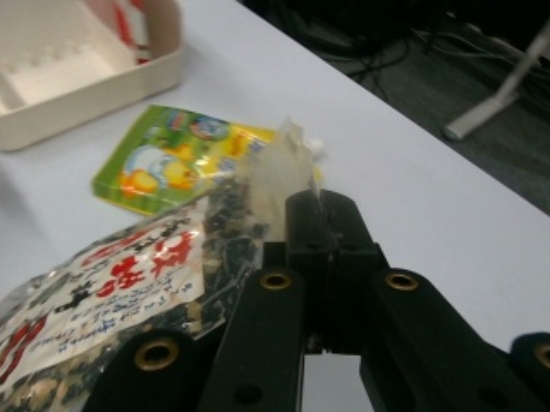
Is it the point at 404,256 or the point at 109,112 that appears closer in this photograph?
the point at 404,256

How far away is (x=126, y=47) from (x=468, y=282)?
41.3cm

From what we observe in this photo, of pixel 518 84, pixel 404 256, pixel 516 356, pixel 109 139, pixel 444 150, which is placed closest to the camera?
pixel 516 356

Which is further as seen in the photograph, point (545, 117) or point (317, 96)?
point (545, 117)

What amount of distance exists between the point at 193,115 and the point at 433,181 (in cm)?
27.2

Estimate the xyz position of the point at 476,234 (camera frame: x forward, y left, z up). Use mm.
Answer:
(373, -204, -29)

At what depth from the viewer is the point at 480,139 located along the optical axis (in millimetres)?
1456

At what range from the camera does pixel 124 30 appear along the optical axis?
0.442 m

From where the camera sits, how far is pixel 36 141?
37.5 centimetres

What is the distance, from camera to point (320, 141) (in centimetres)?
42.2

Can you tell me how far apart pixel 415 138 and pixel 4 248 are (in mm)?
435

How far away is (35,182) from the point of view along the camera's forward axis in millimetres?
353

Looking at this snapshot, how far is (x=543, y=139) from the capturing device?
1.498m

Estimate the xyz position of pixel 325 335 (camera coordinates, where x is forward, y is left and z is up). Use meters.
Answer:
(0.081, -0.011, -0.028)

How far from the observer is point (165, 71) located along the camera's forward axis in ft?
1.375

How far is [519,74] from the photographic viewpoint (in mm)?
1459

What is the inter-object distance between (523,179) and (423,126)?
1.337 feet
